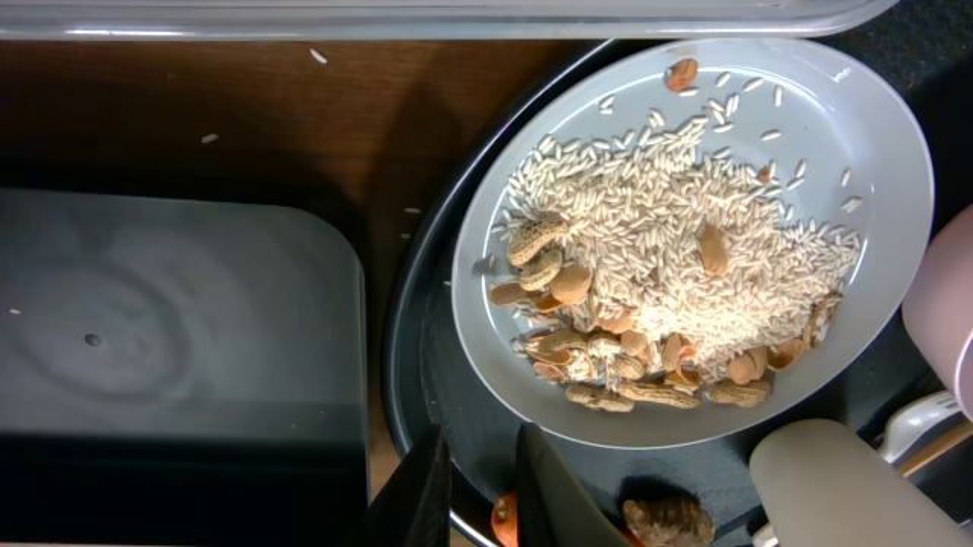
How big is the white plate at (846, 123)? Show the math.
Real size ≈ 18.2 cm
Edges: (467, 352), (918, 127)
Size in pixels = √((918 - 467)² + (352 - 127)²) = 504 px
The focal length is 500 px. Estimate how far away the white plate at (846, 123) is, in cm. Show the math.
Depth = focal length · real size / size in pixels = 500 · 18.2 / 504 = 18.1 cm
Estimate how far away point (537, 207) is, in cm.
19.1
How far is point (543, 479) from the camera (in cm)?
7.2
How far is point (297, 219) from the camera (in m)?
0.205
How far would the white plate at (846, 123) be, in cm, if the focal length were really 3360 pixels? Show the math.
Depth = focal length · real size / size in pixels = 3360 · 18.2 / 504 = 121.3 cm
